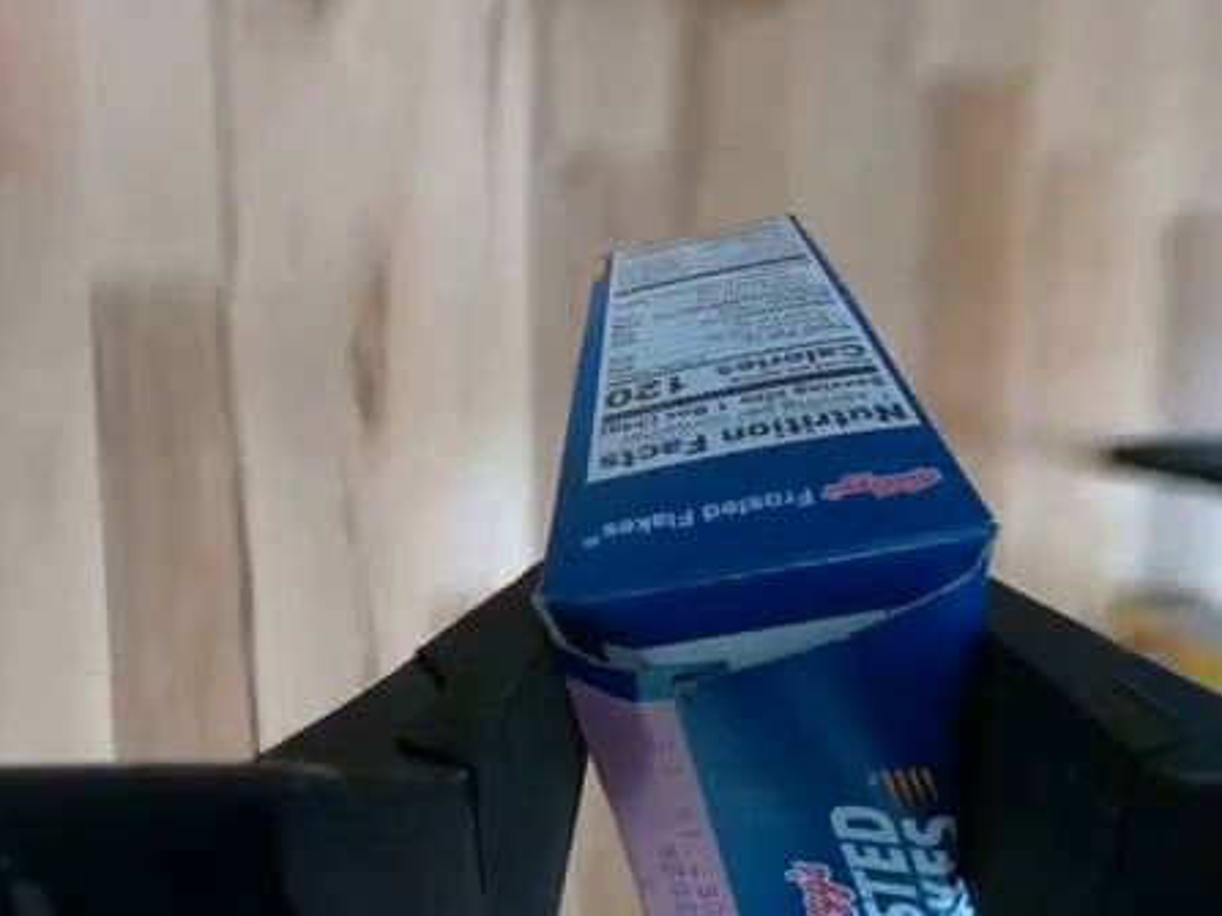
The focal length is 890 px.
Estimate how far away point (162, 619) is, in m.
0.279
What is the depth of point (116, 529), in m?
0.275
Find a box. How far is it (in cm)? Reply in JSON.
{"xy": [766, 586], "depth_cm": 7.3}
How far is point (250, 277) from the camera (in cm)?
27.4
